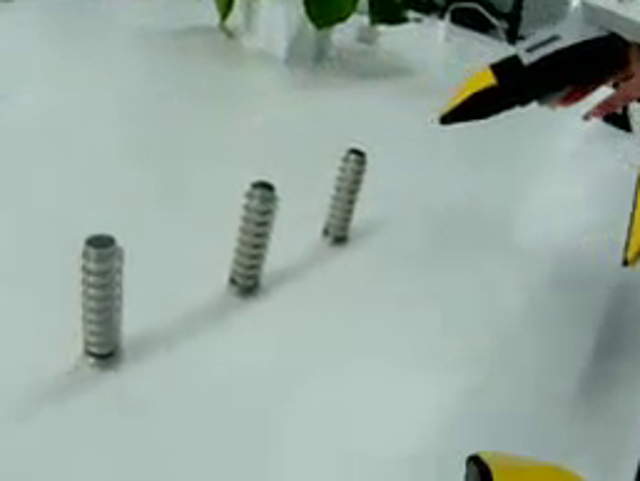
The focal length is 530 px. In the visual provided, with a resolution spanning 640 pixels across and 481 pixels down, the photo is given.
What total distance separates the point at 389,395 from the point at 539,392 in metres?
0.089

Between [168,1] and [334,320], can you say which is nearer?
[334,320]

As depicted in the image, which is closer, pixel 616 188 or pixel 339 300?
pixel 339 300

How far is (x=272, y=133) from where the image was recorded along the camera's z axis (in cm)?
46.5

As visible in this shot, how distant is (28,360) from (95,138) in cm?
24.4

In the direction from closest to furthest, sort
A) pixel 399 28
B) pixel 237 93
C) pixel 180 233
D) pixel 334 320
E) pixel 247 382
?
pixel 247 382, pixel 334 320, pixel 180 233, pixel 237 93, pixel 399 28

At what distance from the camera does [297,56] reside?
73.5cm

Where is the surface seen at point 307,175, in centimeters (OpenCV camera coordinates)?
(-0.9, -5.0, 40.5)

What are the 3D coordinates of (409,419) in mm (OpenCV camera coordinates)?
(43, 77, 222)

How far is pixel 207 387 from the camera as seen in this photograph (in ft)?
0.692

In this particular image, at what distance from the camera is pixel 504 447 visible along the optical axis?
220 millimetres

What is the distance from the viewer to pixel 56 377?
19.2 cm

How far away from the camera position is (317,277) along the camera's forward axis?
0.295 m

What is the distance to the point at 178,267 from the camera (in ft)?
0.896

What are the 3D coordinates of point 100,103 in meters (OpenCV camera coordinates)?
(-0.202, -0.132, 0.455)

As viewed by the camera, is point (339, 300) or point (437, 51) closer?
point (339, 300)

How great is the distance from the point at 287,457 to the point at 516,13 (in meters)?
2.035

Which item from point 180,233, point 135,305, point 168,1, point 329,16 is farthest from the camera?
point 168,1

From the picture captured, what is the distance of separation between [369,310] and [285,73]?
1.498 ft

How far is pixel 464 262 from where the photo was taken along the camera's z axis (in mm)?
347

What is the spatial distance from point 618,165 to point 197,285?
0.685 metres

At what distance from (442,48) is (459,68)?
20.8 centimetres

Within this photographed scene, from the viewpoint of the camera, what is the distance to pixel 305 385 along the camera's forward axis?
0.742ft
